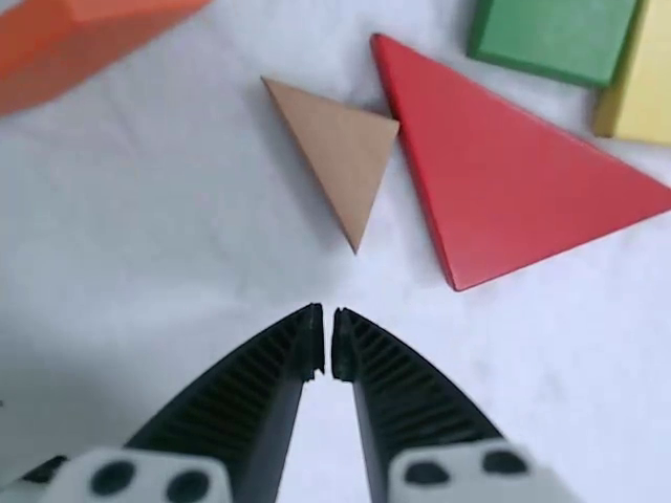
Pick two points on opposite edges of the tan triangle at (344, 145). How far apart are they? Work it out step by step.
Physical size ≈ 2.3 cm
Endpoints: (309, 165), (394, 119)
Size in pixels = √((394 − 309)² + (165 − 119)²) = 97 px
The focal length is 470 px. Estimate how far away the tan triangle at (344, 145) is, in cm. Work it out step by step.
Depth = focal length × physical size ÷ size in pixels = 470 × 2.3 ÷ 97 = 11.1 cm
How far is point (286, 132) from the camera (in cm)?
12.1
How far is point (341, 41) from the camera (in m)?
0.117
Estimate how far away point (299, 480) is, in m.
0.154
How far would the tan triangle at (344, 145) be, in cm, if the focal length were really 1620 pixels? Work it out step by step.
Depth = focal length × physical size ÷ size in pixels = 1620 × 2.3 ÷ 97 = 38.4 cm
